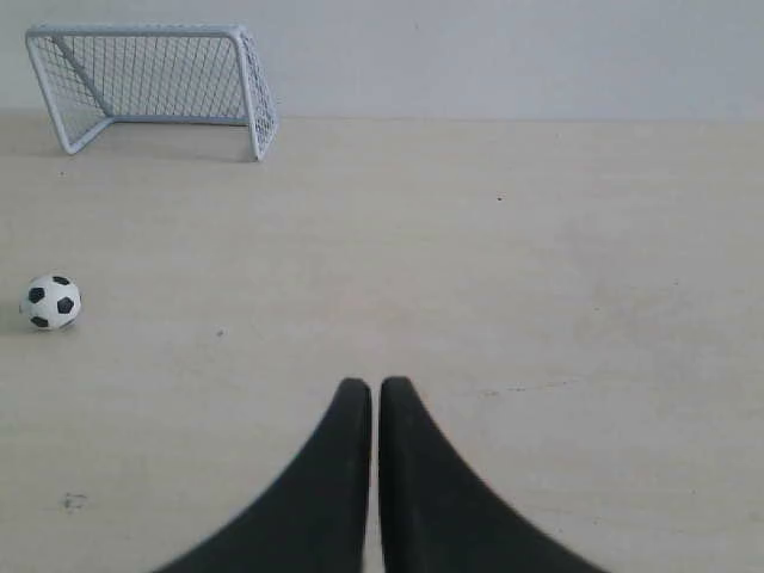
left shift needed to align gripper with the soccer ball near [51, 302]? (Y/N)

Y.

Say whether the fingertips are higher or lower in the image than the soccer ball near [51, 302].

Lower.

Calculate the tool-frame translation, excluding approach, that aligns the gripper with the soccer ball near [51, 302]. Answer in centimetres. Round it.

Left by 21 centimetres, then down by 8 centimetres.

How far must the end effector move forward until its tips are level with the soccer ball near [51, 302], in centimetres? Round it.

About 25 centimetres.

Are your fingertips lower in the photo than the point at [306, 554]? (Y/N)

N.

